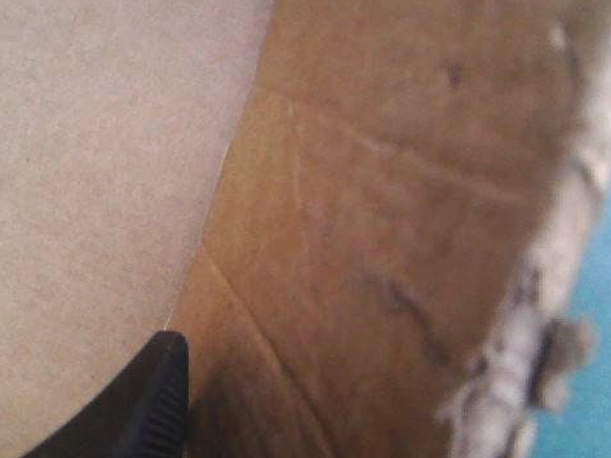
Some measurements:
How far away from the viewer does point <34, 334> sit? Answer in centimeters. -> Its depth is about 17.7cm.
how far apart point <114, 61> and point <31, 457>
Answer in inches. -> 4.5in
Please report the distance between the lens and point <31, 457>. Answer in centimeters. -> 7.6cm or so.
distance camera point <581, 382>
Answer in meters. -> I'd say 0.159m.
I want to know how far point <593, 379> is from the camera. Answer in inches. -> It's about 6.2in away.
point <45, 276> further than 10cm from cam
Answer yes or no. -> Yes.
